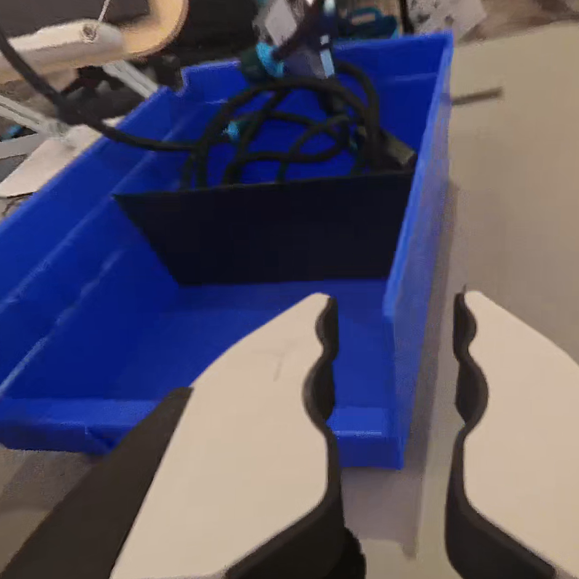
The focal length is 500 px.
Question: Can you tell me which is farther away, the point at 45,37 or the point at 489,487?
(A) the point at 45,37
(B) the point at 489,487
Answer: (A)

Question: Please tell me the depth of the point at 99,546 as seen from the camera.
(A) 3 cm
(B) 2 cm
(C) 1 cm
(D) 7 cm
Answer: (D)

Question: The point at 349,284 is how far from the camera?
(A) 33 cm
(B) 22 cm
Answer: (A)

Question: Taking the point at 11,423 as the reference, how far behind it is the point at 149,11 in depth?
(A) 47 cm
(B) 70 cm
(C) 32 cm
(D) 21 cm
Answer: (D)

Question: Q: distance between the point at 489,487 and the point at 45,37?
(A) 91 cm
(B) 164 cm
(C) 293 cm
(D) 51 cm
Answer: (D)

Question: Find the distance between the point at 99,546 and the point at 149,11.
(A) 48 cm
(B) 23 cm
Answer: (A)

Question: Please determine how far apart the point at 93,407 and the point at 349,284 are.
(A) 16 cm
(B) 9 cm
Answer: (A)

Question: Please tell me the depth of the point at 93,407 as seen from the camera.
(A) 13 cm
(B) 4 cm
(C) 24 cm
(D) 7 cm
Answer: (C)

